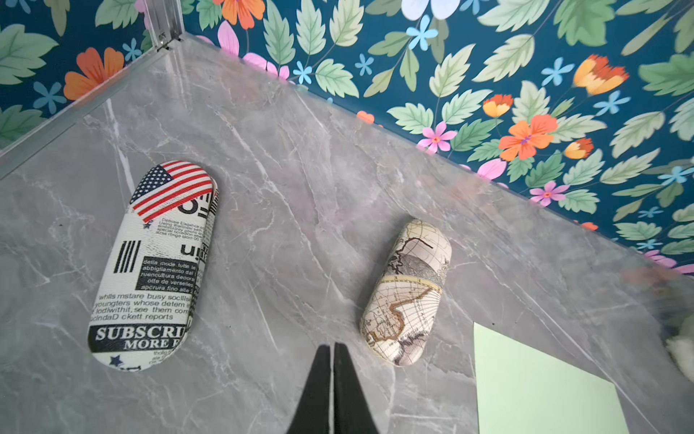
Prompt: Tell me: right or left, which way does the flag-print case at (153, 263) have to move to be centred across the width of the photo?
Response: Right.

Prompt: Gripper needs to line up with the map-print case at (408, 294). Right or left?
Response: Right.

